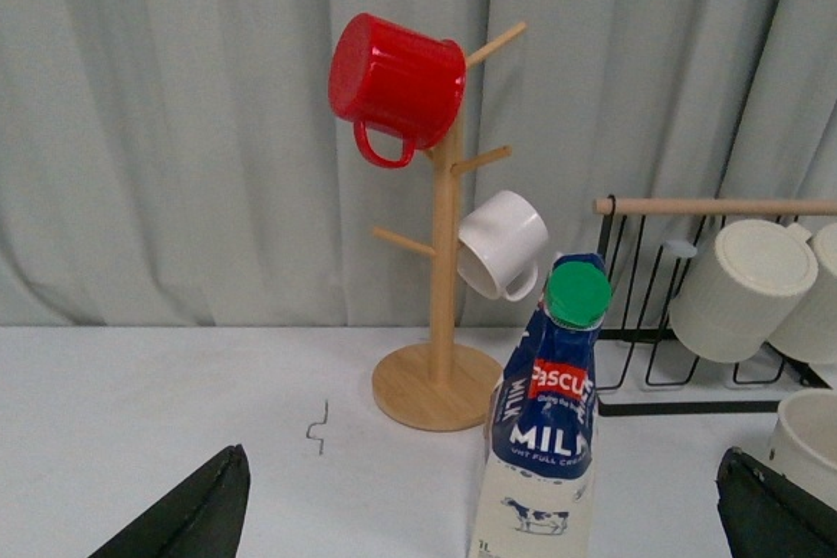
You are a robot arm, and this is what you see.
Operator: Is it wrong to say that the cup sits right of the green cap seen at 578,292 from the camera's point of view?
1: no
2: yes
Robot: 2
Operator: Sweeping your eyes across the image from right to left, which do you reach first, the cup or the green cap seen at 578,292?
1: the green cap
2: the cup
Robot: 1
Operator: Suppose the image is rotated 180 degrees. Which of the cup or the green cap seen at 578,292 would end up nearer the bottom edge?
1: the green cap
2: the cup
Robot: 2
